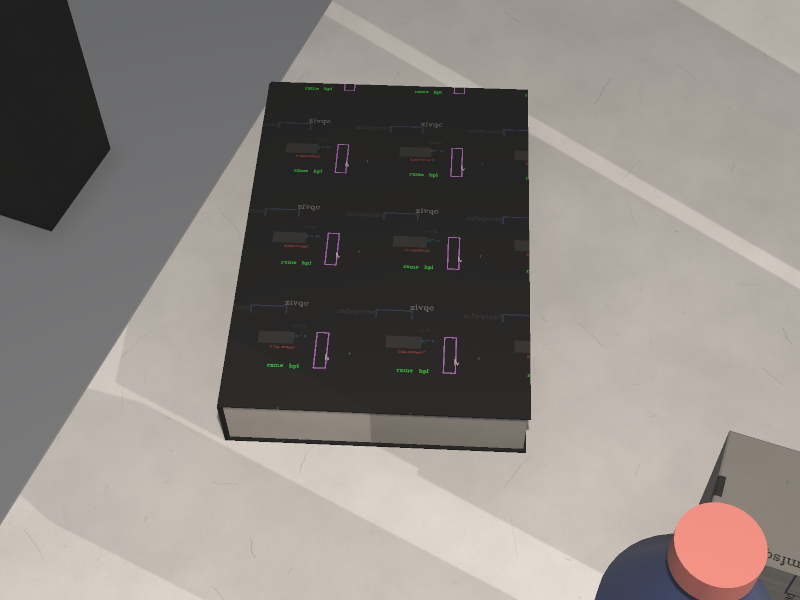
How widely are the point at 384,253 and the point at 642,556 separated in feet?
0.949

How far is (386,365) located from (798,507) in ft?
0.708

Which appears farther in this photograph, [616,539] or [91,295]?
[91,295]

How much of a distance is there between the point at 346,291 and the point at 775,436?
24.3cm

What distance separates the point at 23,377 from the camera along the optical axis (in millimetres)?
1593

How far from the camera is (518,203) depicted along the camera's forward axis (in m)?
0.708

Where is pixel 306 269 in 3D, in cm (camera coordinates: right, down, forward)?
(-5.2, -1.7, 68.2)

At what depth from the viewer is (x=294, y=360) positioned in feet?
2.123

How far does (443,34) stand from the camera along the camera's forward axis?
2.767 ft

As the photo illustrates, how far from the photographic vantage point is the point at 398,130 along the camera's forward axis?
0.743m

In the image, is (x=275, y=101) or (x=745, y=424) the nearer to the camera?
(x=745, y=424)

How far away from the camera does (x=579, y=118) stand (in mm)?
796

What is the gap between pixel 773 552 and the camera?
53.7 cm

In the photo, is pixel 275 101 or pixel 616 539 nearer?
pixel 616 539

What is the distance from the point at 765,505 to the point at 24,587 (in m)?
0.359

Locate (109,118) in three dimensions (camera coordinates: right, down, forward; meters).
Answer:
(-0.438, -0.274, 1.861)

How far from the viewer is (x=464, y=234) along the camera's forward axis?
69.5 cm
